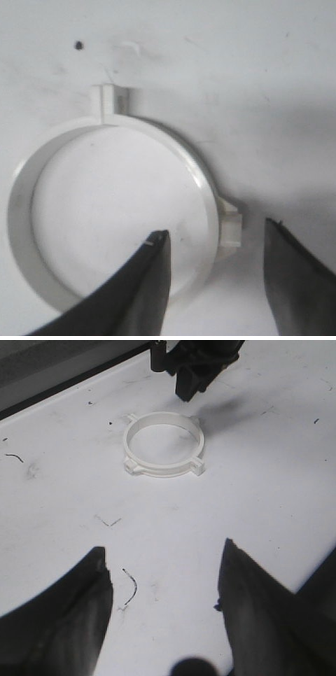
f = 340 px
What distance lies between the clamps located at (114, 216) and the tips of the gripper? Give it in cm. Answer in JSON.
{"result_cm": 10.3}
